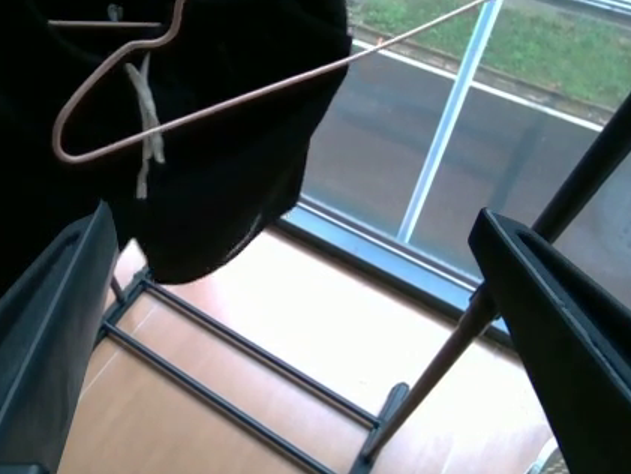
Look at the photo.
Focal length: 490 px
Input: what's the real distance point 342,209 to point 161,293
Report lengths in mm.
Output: ~561 mm.
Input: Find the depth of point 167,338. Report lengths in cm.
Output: ~118.9 cm.
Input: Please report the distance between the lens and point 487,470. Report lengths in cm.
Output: ~106.2 cm.
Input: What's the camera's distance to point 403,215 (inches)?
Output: ~53.3 in.
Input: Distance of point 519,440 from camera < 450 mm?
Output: No.
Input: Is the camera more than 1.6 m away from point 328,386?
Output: No.
